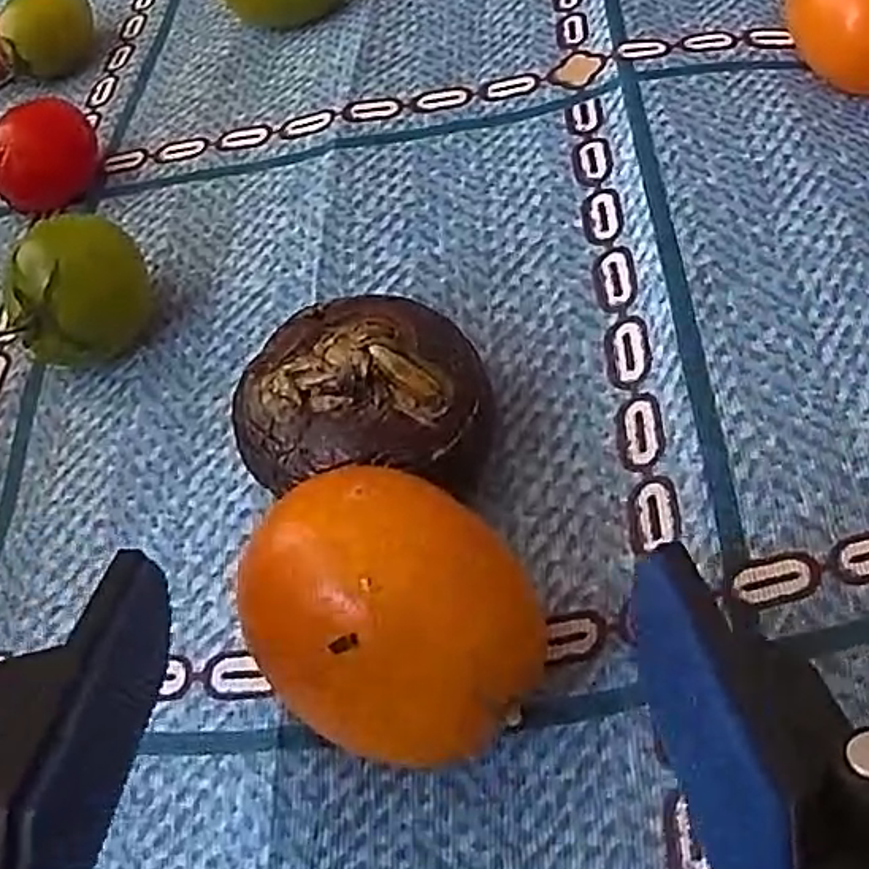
Does a 8 centimeters opening suffice to grasp the smooth orange fruit at <387, 611> across its width? Write 1 for yes and 0 for no. -> 1
Which one is farther, camera-wise: the smooth orange fruit at <387, 611> or the dark brown fruit at <360, 381>? -> the dark brown fruit
